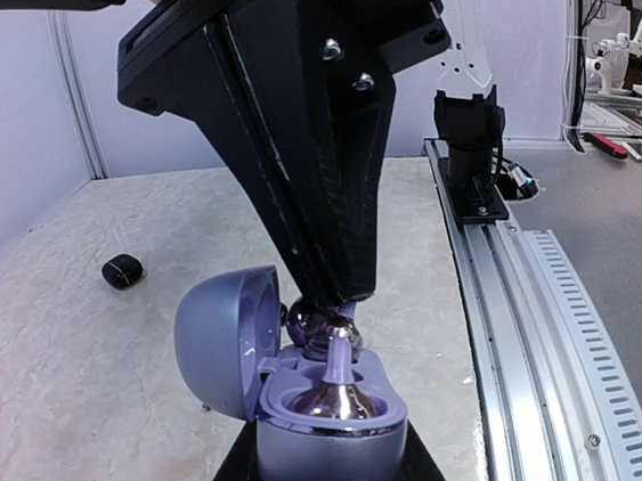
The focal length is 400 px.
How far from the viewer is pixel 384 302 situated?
1.224 ft

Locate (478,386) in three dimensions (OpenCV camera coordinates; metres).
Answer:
(0.121, 0.113, 0.281)

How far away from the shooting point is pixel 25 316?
40.3 centimetres

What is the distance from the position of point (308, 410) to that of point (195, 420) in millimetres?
262

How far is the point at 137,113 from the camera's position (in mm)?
773

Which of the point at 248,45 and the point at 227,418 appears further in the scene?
the point at 227,418

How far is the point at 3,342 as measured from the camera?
36.2cm

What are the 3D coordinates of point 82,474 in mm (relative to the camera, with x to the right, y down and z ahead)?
(-181, 179, 233)

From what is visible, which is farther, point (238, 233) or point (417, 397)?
point (238, 233)

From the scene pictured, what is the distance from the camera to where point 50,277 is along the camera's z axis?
0.47 metres

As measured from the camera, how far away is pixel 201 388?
7.9cm

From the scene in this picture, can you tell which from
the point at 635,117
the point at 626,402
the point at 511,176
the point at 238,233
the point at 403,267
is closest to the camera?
the point at 626,402

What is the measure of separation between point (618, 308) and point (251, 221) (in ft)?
1.48

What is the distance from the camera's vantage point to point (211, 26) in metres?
0.09

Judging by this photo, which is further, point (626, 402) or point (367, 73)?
point (626, 402)

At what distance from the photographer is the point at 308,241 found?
9.5 centimetres

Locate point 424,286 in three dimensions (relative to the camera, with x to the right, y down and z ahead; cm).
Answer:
(10.2, 4.5, 38.5)

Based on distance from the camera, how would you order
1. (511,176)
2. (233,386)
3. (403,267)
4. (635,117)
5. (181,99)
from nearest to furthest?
(233,386) < (181,99) < (403,267) < (511,176) < (635,117)

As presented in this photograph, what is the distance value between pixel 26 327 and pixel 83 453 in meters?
0.22

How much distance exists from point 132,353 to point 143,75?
313 millimetres

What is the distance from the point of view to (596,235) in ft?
1.35

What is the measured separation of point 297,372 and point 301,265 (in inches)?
1.03
